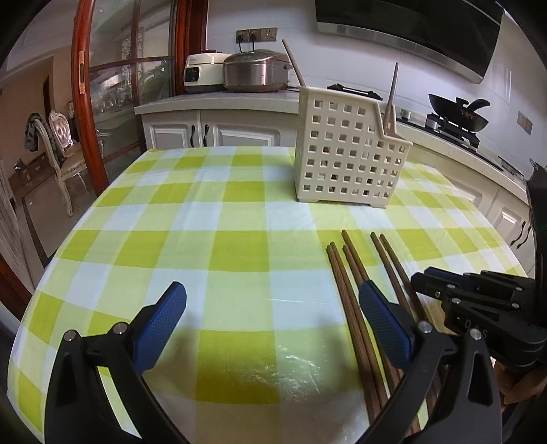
Prompt: Of the spot at pixel (382, 197) and the spot at pixel (342, 276), which lies nearer to the camera? Tell me briefly.
Response: the spot at pixel (342, 276)

Prompt: What's the z-distance of the spot at pixel (362, 396) from the camera? Tell me briefly.
Response: Around 10.2 cm.

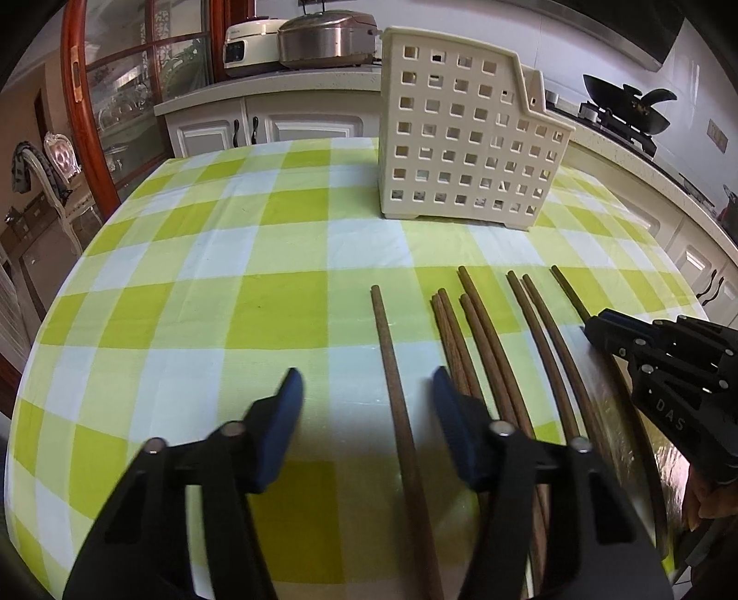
Prompt: What's the z-distance of the spot at pixel (435, 416) from the camera? Tell me briefly.
Response: Around 12.2 cm.

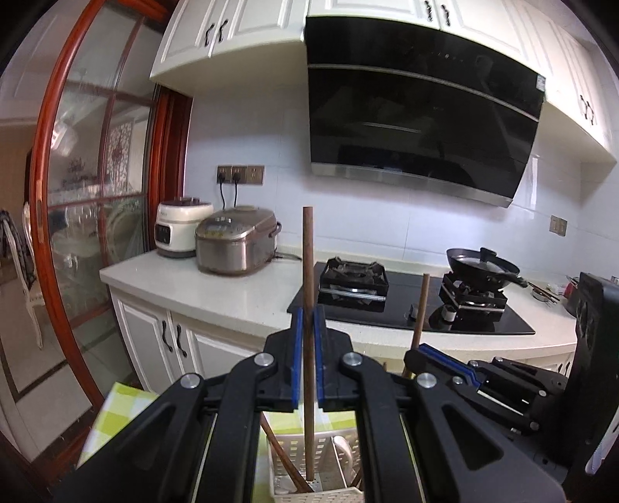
Prompt: What's the z-distance of the spot at pixel (366, 292) from the camera? Tell me briefly.
Response: Around 70.9 cm.

